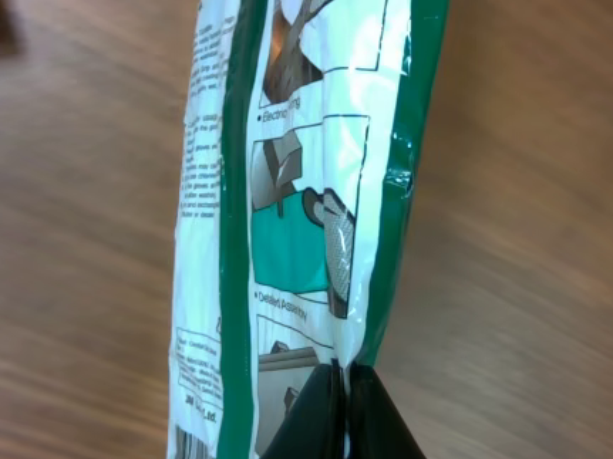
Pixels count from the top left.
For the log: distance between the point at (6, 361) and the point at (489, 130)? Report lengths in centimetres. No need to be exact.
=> Around 26 centimeters
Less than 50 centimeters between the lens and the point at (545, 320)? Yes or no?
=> Yes
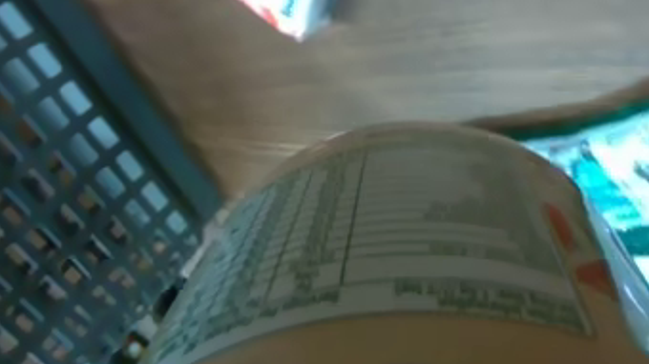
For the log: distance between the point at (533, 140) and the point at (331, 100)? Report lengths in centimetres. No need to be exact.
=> Around 15 centimeters
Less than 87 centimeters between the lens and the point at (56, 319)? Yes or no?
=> Yes
